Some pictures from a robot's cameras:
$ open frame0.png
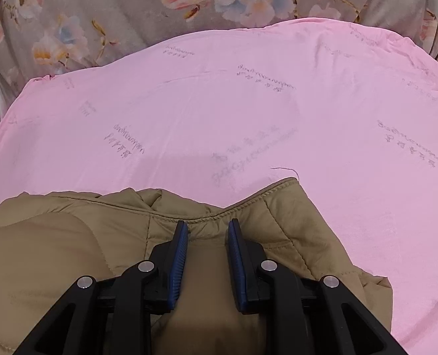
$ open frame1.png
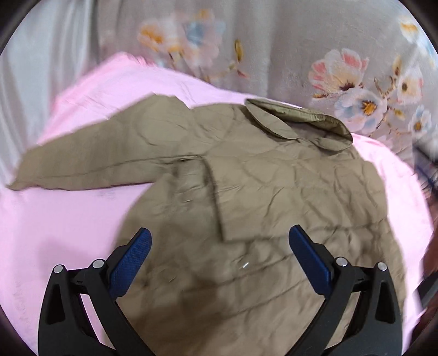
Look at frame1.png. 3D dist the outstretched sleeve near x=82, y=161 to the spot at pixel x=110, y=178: 7.3 cm
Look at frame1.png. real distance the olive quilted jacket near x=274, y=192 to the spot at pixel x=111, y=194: 22.0 cm
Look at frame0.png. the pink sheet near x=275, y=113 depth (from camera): 21.4 cm
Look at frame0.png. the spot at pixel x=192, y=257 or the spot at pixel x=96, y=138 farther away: the spot at pixel x=96, y=138
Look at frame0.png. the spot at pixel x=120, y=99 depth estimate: 32.6 cm
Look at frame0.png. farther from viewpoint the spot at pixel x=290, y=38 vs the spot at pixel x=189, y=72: the spot at pixel x=290, y=38
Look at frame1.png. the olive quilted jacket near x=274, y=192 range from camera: 21.4 cm
